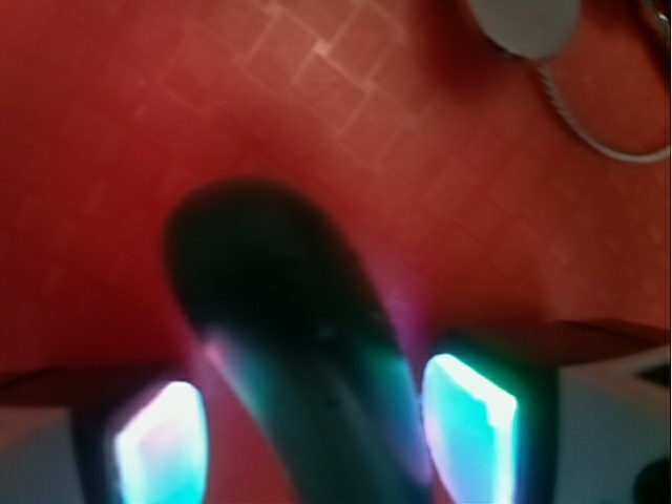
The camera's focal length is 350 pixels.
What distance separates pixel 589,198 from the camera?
Estimated at 6.2 centimetres.
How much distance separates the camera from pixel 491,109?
It's about 5.6 centimetres away.
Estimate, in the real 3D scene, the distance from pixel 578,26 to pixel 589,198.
approx 3.1 centimetres
